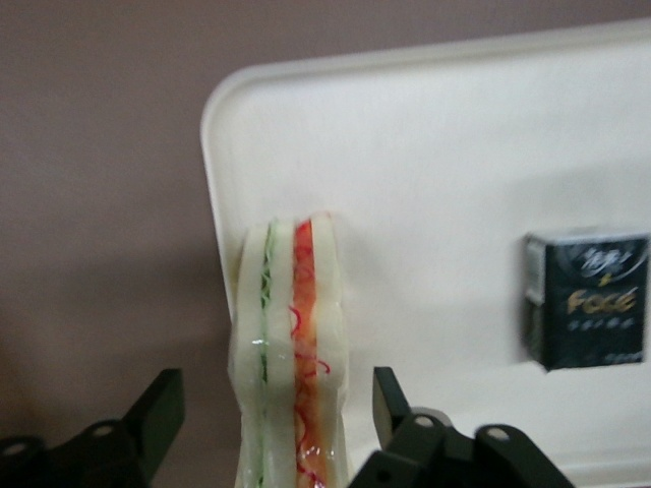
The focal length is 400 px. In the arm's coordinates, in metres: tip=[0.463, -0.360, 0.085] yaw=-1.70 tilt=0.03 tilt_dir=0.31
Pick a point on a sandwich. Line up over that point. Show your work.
Sandwich: pixel (290, 347)
Going straight down, the gripper lands at: (298, 375)
Error right in the image: about -0.003 m
Error up in the image: about 0.014 m
Image right, in the arm's axes = (cos(yaw), sin(yaw)) = (cos(-1.70), sin(-1.70)) = (-0.129, -0.992)
Image up, in the arm's axes = (-sin(yaw), cos(yaw)) = (0.992, -0.129)
Move = error right * image right + error up * image up = -0.003 * (-0.129, -0.992) + 0.014 * (0.992, -0.129) = (0.014, 0.001) m
Goal = tip + move = (0.463, -0.360) + (0.014, 0.001) = (0.477, -0.359) m
Length of the move = sqrt(0.014^2 + 0.001^2) = 0.014 m
Lined up already (within 0.02 m)? 0.014 < 0.02, so yes
